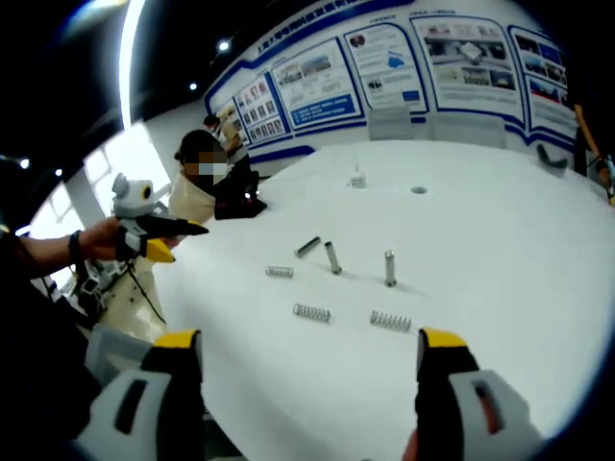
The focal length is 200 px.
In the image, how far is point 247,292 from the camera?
0.341 m

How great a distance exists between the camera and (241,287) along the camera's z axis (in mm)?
356

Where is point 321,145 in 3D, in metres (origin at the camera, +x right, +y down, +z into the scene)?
(0.147, -1.274, 2.571)

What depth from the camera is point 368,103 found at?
1771 millimetres

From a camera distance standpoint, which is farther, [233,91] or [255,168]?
[255,168]

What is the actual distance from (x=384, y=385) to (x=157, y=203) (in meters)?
1.415

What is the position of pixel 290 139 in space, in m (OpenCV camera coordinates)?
(-0.306, -1.502, 2.815)

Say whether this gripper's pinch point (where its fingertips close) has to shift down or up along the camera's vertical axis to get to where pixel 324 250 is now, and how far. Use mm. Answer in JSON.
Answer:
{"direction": "up", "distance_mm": 39}

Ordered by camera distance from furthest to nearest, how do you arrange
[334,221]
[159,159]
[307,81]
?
[159,159]
[307,81]
[334,221]

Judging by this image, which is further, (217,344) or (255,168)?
(255,168)

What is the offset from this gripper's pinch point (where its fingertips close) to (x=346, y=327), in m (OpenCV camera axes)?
(0.041, 0.051, 0.110)

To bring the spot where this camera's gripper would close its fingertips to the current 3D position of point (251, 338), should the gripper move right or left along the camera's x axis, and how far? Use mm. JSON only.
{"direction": "left", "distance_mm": 90}

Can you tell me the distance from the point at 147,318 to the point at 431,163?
2524 millimetres

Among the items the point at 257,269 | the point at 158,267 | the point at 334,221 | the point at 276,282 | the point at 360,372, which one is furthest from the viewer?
the point at 158,267

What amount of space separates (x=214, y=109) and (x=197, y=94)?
0.788 m

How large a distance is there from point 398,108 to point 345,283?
1919 millimetres

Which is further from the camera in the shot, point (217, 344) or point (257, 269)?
point (257, 269)

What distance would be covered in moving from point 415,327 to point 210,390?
0.283 metres

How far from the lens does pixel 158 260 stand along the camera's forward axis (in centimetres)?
19.7

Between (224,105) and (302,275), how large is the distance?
421.6 centimetres

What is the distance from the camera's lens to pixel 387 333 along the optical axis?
20.9 centimetres

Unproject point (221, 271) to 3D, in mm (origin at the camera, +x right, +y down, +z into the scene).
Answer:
(-202, 75, 422)

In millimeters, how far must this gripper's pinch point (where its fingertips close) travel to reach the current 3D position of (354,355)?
115

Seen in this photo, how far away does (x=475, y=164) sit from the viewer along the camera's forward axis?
1.553 ft

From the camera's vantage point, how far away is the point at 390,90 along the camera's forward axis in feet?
4.996

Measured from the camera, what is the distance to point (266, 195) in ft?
2.401

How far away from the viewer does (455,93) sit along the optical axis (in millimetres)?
1119
